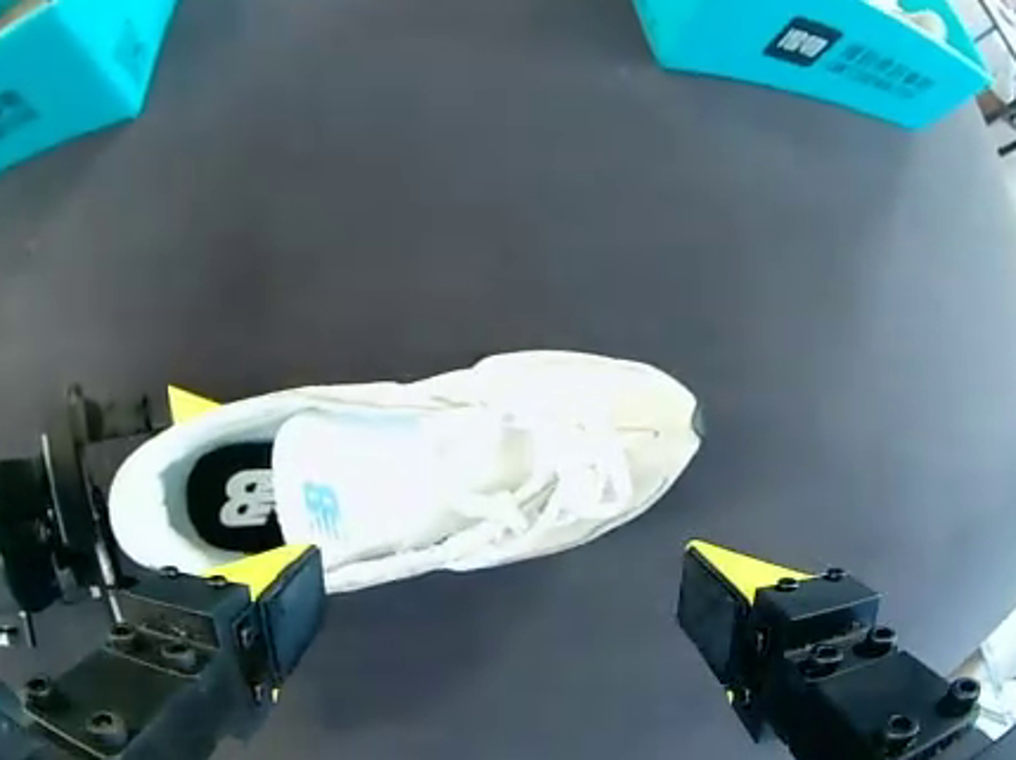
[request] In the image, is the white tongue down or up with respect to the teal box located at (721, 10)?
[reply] Down.
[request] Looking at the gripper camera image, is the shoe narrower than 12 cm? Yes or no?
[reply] Yes.
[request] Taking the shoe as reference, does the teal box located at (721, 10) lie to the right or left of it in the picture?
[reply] Right.
